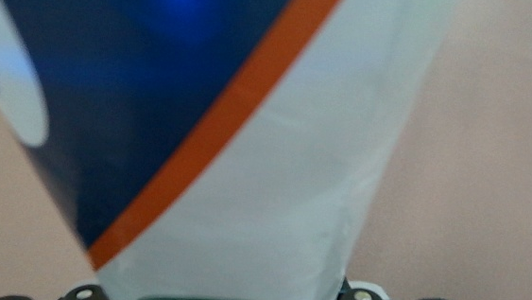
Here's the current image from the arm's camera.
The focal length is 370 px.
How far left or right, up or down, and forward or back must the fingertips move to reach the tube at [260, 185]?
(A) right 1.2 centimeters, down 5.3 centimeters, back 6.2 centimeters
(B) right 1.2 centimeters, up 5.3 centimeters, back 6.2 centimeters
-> (B) right 1.2 centimeters, up 5.3 centimeters, back 6.2 centimeters
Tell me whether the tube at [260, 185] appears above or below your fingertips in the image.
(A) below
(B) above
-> (B) above
